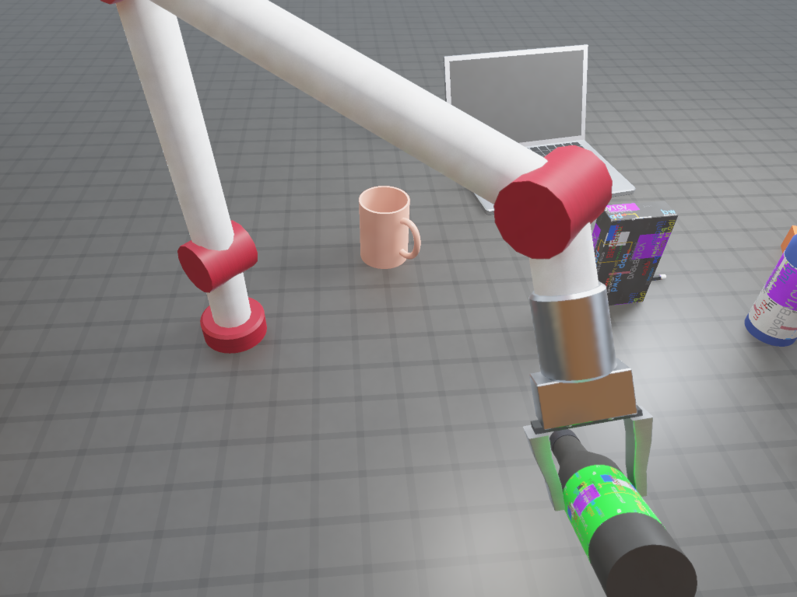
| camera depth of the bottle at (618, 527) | 41.4 centimetres |
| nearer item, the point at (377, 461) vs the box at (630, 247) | the point at (377, 461) |
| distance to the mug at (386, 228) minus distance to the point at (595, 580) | 30.0 centimetres |
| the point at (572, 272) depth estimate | 44.8 centimetres |
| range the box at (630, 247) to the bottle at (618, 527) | 49.1 centimetres |
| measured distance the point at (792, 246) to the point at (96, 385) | 91.3 centimetres |
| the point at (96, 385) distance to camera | 75.6 centimetres |
